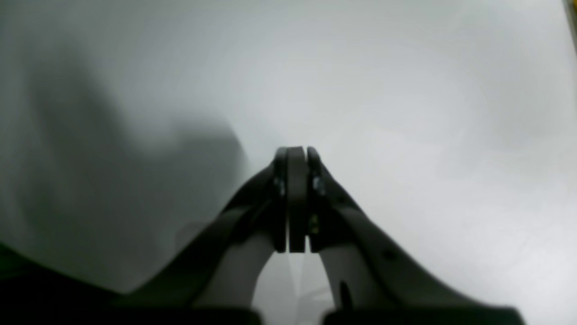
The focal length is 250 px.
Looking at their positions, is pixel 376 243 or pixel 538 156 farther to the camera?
pixel 538 156

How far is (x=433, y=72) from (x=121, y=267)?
10.89 inches

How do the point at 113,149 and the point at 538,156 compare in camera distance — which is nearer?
the point at 538,156

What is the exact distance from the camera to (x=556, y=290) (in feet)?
0.459

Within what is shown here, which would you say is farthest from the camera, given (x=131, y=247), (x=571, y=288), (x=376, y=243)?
(x=131, y=247)

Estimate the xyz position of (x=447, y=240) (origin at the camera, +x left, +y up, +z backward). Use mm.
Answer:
(-97, -47, -153)

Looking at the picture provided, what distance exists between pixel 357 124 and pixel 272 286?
128 mm

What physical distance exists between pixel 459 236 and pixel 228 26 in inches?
8.79

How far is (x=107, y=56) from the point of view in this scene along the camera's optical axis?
0.213 metres

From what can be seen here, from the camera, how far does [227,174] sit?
185 mm

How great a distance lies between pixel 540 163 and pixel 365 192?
0.347ft

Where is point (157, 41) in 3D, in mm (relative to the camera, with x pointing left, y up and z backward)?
(115, 104, -206)

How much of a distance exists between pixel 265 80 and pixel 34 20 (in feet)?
0.808

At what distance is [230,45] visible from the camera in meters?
0.192

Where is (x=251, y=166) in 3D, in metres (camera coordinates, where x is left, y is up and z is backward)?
(0.031, -0.001, -0.182)

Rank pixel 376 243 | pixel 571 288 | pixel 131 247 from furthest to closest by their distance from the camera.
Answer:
pixel 131 247 > pixel 571 288 > pixel 376 243

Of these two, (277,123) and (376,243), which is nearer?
(376,243)

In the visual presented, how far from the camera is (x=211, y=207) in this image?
186 millimetres

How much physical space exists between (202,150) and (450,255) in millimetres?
186

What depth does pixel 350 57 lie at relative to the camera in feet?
0.570

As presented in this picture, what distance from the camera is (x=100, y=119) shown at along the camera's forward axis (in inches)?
8.26

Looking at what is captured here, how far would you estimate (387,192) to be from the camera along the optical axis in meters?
0.163

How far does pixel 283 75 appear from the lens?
0.182 metres
